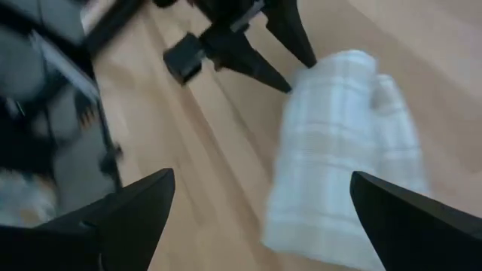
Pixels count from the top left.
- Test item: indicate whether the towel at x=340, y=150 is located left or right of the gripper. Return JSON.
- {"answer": "right"}
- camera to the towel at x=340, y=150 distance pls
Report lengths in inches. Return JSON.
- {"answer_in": 8.2}
